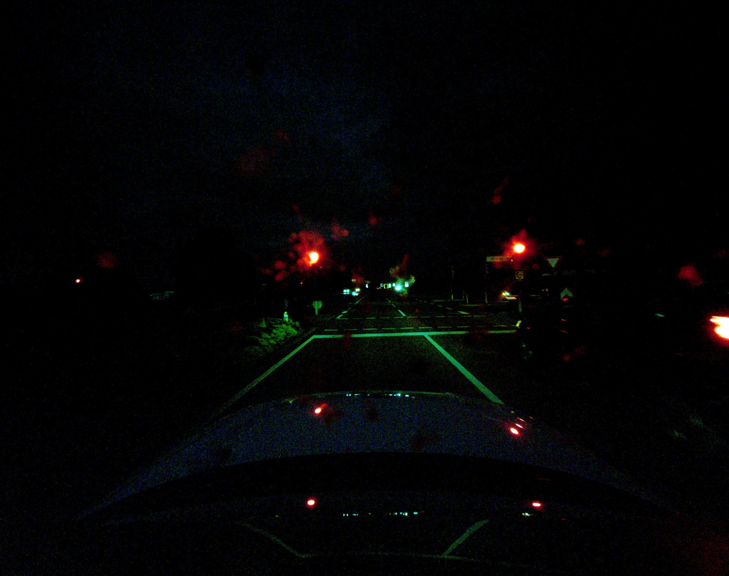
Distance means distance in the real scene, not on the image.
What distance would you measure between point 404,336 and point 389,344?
1148 mm

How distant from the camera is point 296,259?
131 feet

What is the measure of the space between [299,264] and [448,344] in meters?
35.8

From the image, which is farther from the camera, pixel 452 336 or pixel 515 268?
pixel 515 268

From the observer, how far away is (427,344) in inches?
280

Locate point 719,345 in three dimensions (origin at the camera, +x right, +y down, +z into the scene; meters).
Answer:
(2.91, 0.49, 2.27)

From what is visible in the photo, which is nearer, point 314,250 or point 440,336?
point 440,336

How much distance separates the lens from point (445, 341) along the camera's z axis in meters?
7.46

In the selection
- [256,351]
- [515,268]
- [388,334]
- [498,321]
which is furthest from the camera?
[515,268]

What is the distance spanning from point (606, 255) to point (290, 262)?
35.3 m

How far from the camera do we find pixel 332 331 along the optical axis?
31.5 ft

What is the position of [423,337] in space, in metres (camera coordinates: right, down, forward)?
(1.61, 1.48, 8.07)

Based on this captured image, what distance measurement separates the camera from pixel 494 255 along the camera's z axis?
2159 cm

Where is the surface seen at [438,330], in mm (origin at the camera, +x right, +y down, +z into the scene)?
(2327, 1478, 9209)

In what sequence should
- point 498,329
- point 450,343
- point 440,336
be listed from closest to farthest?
point 450,343 < point 440,336 < point 498,329

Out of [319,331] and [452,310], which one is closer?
[319,331]

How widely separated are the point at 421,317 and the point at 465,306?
8.20 metres

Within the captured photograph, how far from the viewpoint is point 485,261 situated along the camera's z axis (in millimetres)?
21716

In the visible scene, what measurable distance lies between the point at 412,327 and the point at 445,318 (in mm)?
3220

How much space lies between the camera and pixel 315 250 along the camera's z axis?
15.0 metres

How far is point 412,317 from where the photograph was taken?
44.4ft

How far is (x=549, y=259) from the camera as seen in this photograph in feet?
47.0

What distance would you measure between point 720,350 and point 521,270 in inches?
506
